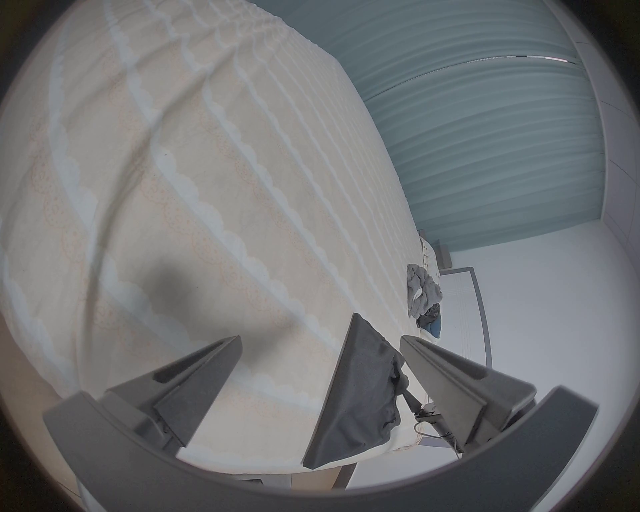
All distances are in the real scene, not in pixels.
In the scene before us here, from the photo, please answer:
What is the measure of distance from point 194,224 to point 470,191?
182.4cm

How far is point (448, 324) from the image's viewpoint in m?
1.105

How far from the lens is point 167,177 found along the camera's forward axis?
0.090 meters

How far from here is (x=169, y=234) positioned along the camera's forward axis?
91mm

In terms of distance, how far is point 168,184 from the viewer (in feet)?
0.300

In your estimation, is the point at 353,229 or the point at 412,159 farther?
the point at 412,159

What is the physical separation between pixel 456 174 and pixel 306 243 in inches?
63.74

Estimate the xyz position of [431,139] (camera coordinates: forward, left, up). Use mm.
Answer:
(1029, -874, 908)

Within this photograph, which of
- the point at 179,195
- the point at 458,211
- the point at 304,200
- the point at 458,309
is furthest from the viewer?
the point at 458,211

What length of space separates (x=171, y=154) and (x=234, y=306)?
126mm

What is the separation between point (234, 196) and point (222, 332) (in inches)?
4.30

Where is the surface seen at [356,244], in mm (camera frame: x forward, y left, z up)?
(302, -67, 21)

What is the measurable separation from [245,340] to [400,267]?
1.783 feet

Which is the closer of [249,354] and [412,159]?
[249,354]

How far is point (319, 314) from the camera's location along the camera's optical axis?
194 mm

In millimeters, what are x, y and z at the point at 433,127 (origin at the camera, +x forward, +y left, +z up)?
(966, -870, 977)

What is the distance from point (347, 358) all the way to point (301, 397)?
0.086 metres

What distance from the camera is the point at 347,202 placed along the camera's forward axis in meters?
0.302

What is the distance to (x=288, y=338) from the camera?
0.154 m

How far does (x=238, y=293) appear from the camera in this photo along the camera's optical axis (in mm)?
124

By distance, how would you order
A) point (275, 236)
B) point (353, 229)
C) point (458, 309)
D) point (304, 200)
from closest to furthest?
point (275, 236)
point (304, 200)
point (353, 229)
point (458, 309)

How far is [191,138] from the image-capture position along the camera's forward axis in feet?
0.342

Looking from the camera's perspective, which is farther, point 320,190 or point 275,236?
point 320,190
